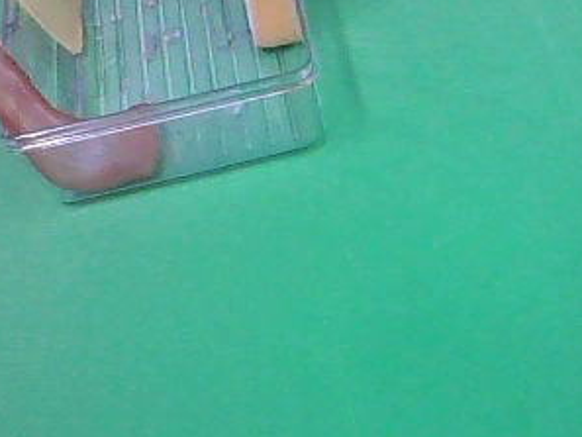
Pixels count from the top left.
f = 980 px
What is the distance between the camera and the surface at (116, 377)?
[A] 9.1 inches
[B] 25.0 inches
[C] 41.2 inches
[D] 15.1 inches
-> D
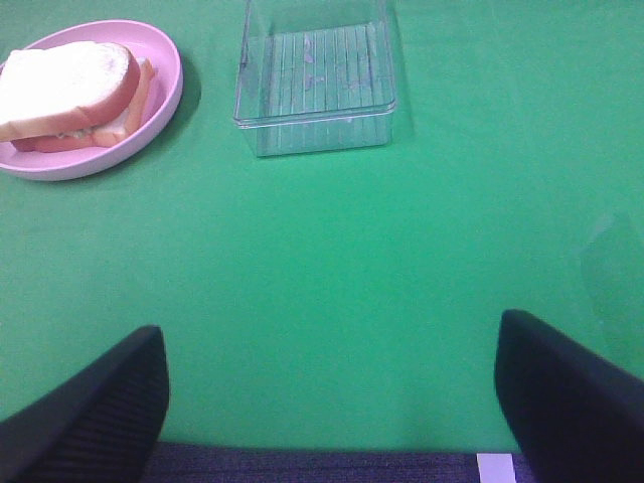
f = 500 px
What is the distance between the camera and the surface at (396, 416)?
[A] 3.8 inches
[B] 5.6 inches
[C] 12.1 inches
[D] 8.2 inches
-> C
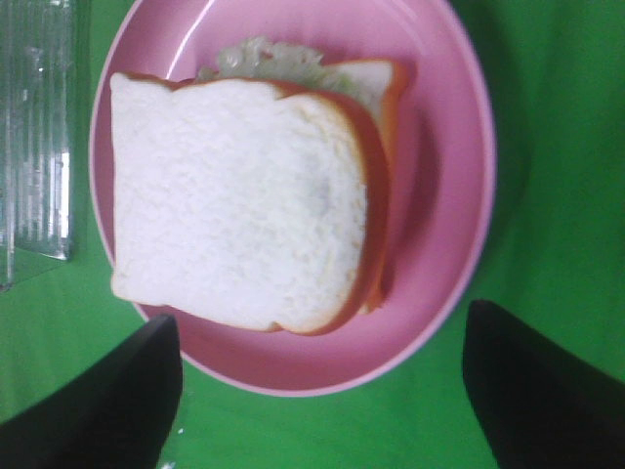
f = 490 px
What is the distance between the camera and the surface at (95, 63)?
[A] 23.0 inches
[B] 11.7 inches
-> B
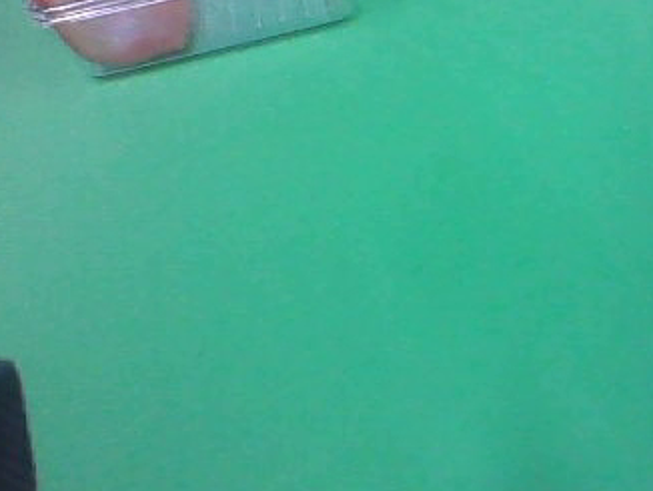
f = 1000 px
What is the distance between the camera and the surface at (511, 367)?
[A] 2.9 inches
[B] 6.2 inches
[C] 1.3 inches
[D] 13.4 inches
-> D
